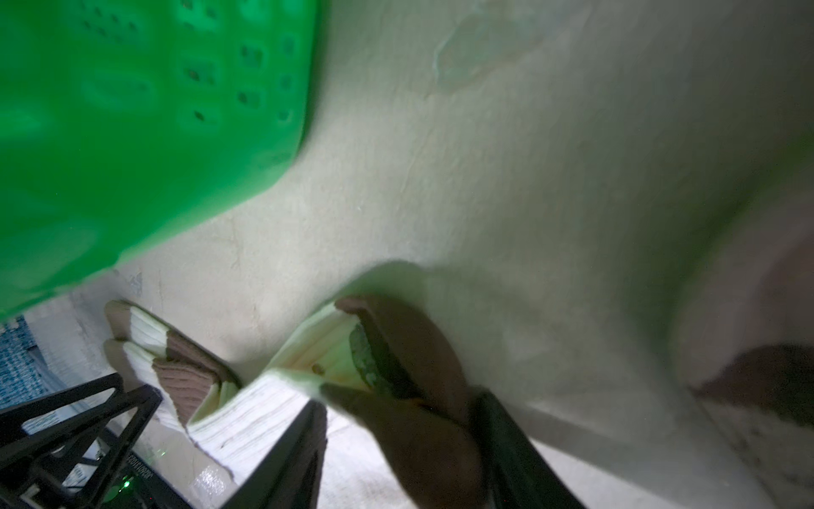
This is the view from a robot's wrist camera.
How far must the end effector travel sideways and vertically to aim directly at the green basket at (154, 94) (inches)? Roughly is fine. Positive means left and up.
Answer:
[+2, +3]
